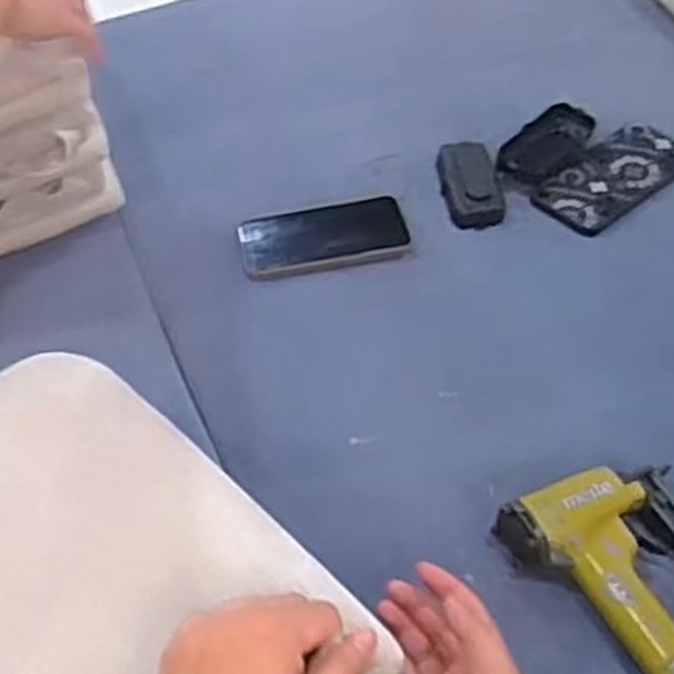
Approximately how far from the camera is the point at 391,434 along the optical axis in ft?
2.493

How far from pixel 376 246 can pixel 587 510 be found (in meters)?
0.342

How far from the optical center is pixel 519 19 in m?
1.205

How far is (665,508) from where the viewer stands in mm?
694

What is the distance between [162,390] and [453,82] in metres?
0.536

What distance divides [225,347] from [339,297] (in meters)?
0.116

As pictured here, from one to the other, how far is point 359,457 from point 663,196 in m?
0.446

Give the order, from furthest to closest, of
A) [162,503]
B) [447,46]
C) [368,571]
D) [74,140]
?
[447,46]
[74,140]
[368,571]
[162,503]

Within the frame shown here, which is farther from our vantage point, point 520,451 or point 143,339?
point 143,339

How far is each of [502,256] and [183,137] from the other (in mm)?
385

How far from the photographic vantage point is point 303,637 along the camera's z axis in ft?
1.495

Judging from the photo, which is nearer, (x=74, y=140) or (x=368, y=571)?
(x=368, y=571)

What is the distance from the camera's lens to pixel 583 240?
0.924 meters

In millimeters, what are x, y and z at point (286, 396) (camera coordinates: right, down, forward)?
(-45, 54, 789)

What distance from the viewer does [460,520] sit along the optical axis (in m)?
0.706

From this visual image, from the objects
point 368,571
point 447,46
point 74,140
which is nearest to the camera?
point 368,571

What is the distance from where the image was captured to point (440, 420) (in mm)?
776

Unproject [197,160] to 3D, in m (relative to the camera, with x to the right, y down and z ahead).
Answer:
(-0.155, -0.188, 1.010)

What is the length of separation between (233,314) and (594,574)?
39.9 cm

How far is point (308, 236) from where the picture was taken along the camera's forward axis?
0.901 meters

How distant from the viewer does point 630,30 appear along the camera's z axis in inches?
46.05

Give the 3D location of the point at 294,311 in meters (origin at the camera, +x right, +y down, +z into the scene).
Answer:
(-0.041, -0.021, 0.848)

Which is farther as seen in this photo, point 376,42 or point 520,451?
point 376,42
